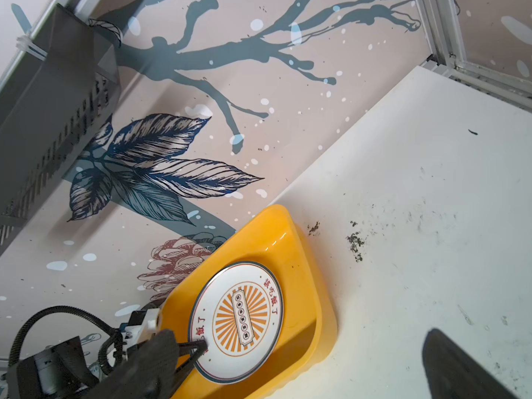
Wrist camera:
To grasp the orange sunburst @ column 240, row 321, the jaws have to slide left.
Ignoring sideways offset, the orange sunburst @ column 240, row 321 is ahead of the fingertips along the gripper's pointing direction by 24 cm.
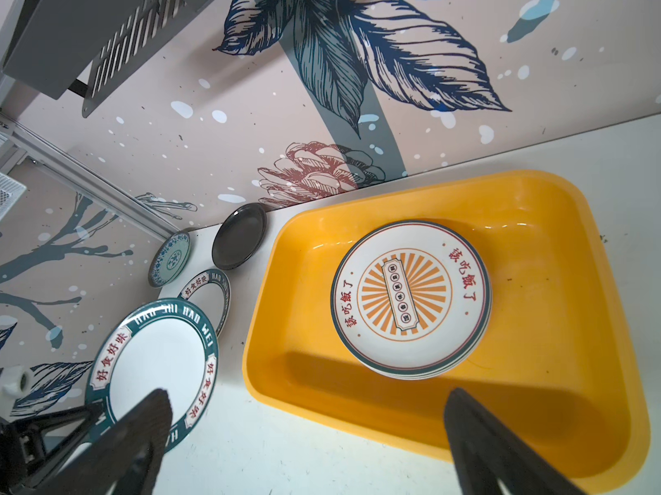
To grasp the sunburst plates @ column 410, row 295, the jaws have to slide right.
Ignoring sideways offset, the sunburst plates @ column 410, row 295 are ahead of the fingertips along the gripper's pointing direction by 20 cm.
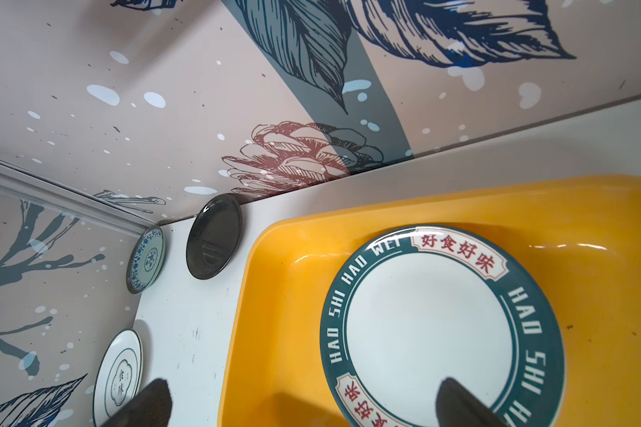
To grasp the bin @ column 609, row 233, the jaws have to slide right.
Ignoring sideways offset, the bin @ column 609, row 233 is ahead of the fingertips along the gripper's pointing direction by 11 cm.
